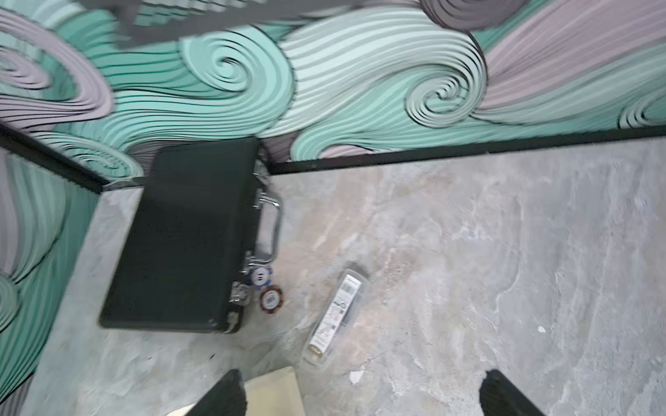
> Give me the depth of the spot at (x=575, y=9).
a. 25 inches b. 12 inches
b
> The spot at (x=317, y=375): less than 10 inches from camera?
a. No b. Yes
a
> Is the spot at (x=280, y=173) more distant from the camera than 40 inches?
a. Yes b. No
b
> Which is the closer of the two, the spot at (x=292, y=411) or the spot at (x=274, y=117)?
a. the spot at (x=292, y=411) b. the spot at (x=274, y=117)
a
